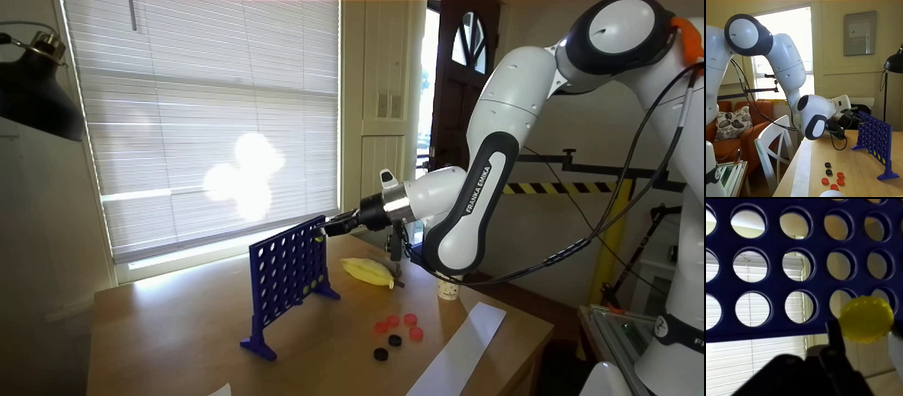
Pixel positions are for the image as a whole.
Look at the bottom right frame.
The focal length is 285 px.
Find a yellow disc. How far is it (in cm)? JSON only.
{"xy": [867, 319], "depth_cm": 16.4}
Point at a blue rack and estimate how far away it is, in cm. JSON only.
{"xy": [818, 243], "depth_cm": 22.3}
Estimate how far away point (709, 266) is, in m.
0.675
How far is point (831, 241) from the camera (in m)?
0.226
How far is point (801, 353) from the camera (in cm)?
84.0
